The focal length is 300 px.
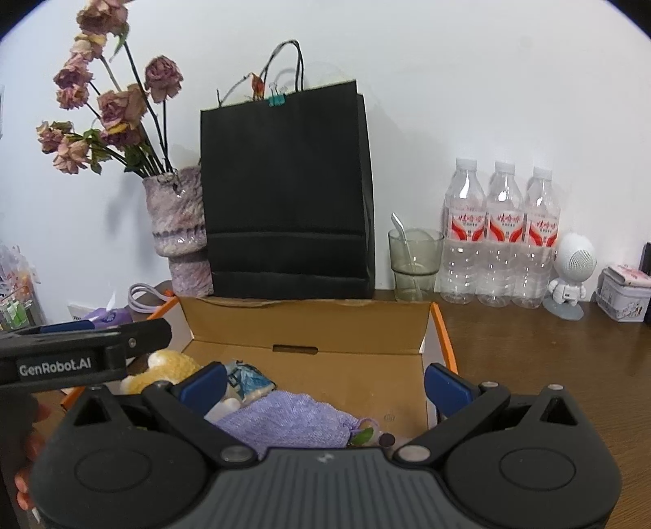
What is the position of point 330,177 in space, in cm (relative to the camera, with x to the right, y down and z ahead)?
(0.6, -14.5, 36.4)

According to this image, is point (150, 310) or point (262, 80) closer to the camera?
point (262, 80)

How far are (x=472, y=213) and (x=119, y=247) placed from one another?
840 mm

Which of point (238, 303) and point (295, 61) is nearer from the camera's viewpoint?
point (238, 303)

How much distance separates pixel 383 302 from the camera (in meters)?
0.321

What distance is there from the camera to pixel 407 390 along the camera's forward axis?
0.965 ft

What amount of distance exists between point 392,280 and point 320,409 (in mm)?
314

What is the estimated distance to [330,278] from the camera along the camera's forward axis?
42.2cm

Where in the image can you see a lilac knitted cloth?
[285, 421]

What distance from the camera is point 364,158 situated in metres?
0.354

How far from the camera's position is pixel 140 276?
0.712 m

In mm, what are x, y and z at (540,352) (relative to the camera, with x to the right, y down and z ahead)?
(280, 77, 318)

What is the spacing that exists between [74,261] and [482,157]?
4.016 ft

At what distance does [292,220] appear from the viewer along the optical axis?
1.332 feet

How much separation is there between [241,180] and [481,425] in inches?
16.68

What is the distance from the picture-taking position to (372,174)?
0.456m

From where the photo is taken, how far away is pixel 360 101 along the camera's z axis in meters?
0.325

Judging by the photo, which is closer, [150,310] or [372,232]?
[372,232]
